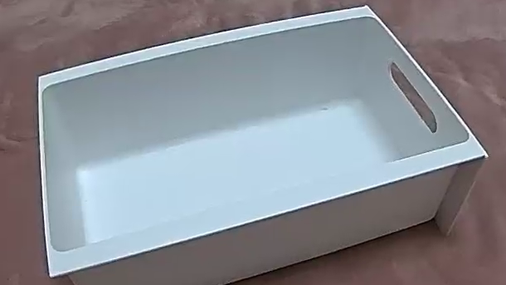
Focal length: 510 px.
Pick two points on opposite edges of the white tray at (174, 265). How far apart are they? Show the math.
Physical span ≈ 19.3 cm
Opposite edges: (221, 33), (281, 268)
Span in pixels = √((281 - 221)² + (268 - 33)²) = 243 px
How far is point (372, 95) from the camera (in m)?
0.47
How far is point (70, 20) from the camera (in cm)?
69.2
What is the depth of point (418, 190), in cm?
34.9
